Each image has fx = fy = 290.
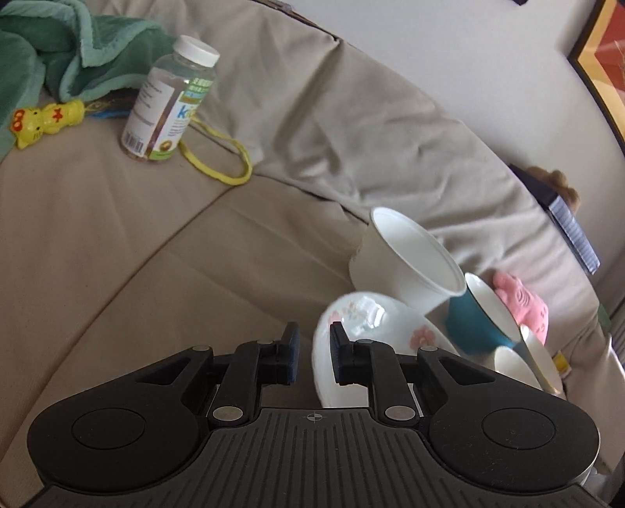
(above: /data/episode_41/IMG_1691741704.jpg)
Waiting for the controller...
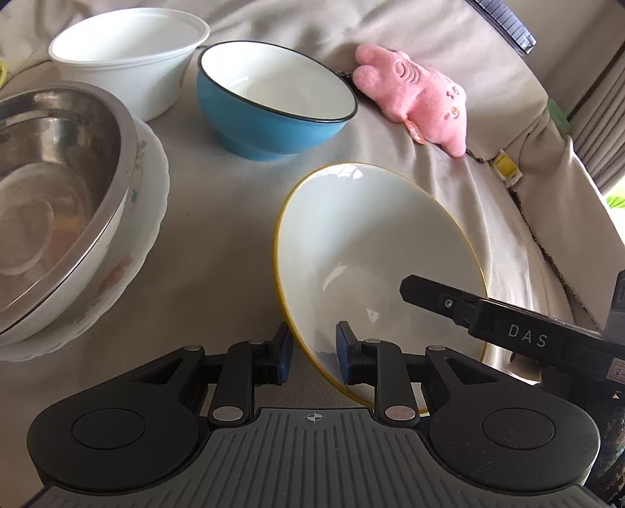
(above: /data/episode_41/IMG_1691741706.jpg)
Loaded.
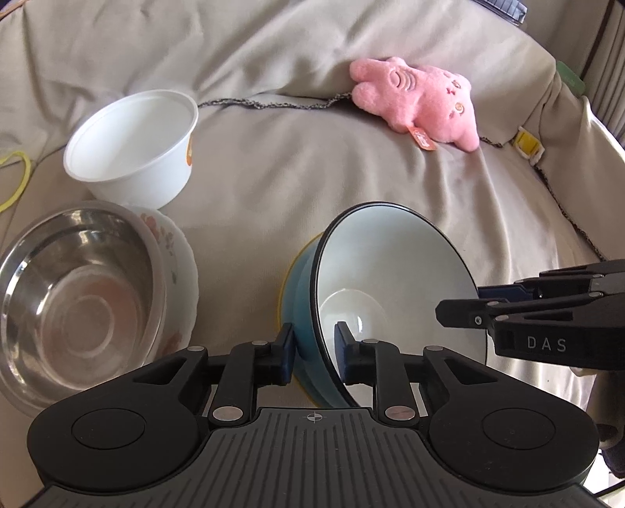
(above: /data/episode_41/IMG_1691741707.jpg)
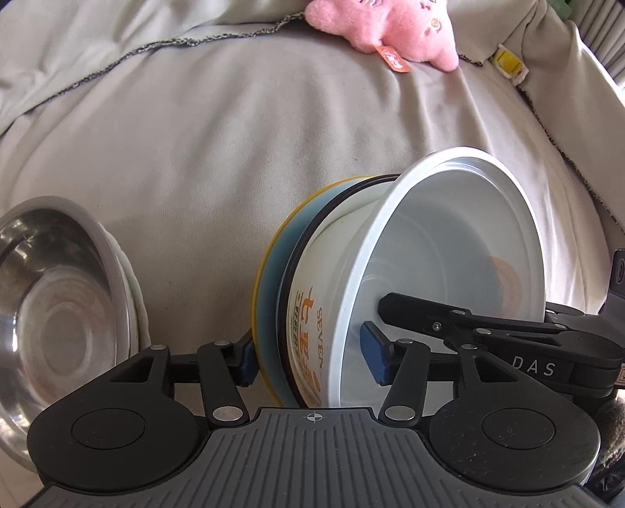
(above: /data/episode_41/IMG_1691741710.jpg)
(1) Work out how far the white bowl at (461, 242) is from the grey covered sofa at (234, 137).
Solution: 20.0cm.
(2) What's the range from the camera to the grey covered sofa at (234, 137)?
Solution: 23.5cm.
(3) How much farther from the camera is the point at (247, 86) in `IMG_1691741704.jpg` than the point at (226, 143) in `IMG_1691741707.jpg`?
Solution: 13.5cm.
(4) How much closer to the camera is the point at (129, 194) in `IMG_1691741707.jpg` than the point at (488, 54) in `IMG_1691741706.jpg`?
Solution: 19.1cm.
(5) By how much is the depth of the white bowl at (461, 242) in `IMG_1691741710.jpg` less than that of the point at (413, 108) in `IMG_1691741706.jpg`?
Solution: 26.0cm.
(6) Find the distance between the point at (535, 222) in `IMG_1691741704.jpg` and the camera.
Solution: 54.5cm.
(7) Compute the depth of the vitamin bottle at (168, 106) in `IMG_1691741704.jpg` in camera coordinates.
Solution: 27.1cm.
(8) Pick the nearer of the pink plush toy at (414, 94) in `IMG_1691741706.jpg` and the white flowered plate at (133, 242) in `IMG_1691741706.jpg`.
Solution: The white flowered plate.
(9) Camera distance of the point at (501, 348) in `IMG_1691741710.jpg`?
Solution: 9.9cm.
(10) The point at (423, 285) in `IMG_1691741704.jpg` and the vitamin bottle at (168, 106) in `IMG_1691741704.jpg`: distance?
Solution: 33.9cm.
